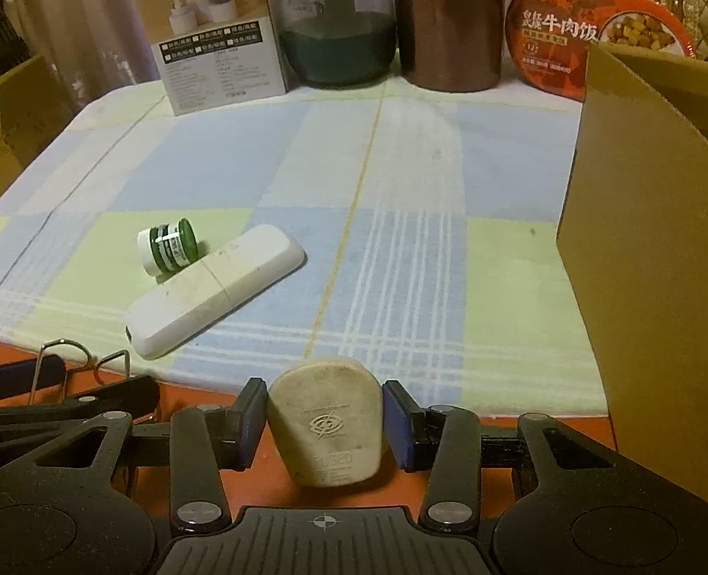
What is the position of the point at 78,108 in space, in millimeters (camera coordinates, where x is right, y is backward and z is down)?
(-1126, -1392, -751)

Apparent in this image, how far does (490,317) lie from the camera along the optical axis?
217 millimetres

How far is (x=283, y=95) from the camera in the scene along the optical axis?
1.399 ft

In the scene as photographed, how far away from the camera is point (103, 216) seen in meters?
0.319

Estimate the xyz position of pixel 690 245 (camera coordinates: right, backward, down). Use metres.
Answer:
(0.108, -0.105, -0.013)

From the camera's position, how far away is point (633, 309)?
0.491 ft

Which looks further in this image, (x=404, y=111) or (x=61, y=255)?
(x=404, y=111)

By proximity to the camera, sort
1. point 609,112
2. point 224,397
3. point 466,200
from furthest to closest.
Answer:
1. point 466,200
2. point 224,397
3. point 609,112

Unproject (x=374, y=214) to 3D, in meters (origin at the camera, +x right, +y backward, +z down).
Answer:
(0.014, -0.280, -0.048)

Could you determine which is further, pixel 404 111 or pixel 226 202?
pixel 404 111

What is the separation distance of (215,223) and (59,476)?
0.253 m

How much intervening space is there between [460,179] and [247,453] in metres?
0.253

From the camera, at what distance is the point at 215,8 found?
343mm

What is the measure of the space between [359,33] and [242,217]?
23.5cm

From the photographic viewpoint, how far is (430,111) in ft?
1.221

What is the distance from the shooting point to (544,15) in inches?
13.42

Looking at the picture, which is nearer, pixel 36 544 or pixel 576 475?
pixel 36 544

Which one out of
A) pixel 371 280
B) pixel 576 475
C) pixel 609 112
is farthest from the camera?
pixel 371 280

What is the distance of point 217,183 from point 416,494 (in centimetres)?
27.3

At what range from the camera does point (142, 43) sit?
121.4 centimetres

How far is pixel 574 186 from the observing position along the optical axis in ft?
0.678

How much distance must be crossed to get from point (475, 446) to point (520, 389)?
0.403 ft

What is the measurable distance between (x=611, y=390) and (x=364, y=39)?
379mm
